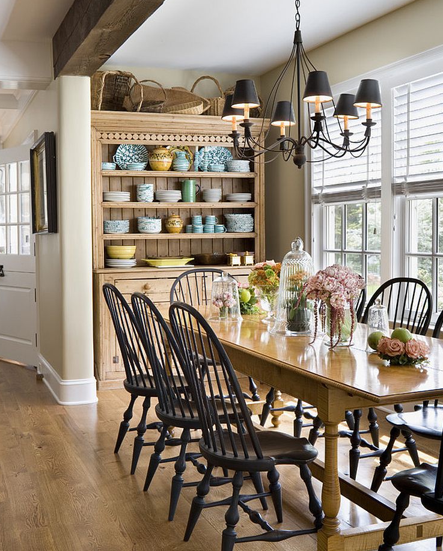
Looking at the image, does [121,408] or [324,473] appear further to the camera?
[121,408]

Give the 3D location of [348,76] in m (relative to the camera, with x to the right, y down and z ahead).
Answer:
(0.98, -1.54, 5.23)

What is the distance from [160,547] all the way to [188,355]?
0.83 meters

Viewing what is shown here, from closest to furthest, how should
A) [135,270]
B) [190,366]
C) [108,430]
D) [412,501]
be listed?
[190,366] → [412,501] → [108,430] → [135,270]

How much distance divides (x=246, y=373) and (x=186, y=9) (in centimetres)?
277

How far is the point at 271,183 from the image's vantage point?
6558 mm

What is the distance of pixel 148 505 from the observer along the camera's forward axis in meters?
3.26

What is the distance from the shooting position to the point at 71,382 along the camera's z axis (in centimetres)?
519

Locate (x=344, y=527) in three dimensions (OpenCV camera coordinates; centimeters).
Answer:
(53, 108, 297)

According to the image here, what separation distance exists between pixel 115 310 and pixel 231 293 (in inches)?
25.2

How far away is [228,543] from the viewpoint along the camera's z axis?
98.0 inches

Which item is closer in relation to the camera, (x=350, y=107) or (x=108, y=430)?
(x=350, y=107)

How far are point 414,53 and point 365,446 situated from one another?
2.58 meters

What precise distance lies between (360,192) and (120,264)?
6.85ft

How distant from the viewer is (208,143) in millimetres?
6135

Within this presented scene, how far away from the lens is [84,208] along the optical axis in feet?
17.0

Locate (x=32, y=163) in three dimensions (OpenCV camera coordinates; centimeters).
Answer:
(-167, -99, 596)

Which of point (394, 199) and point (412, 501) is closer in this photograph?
point (412, 501)

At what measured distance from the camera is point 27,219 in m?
6.30

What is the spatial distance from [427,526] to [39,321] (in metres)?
4.35

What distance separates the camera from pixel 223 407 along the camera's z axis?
2412 mm

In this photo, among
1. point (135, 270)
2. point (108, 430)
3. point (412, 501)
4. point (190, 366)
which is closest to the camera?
point (190, 366)

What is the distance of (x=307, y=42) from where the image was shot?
18.0 ft
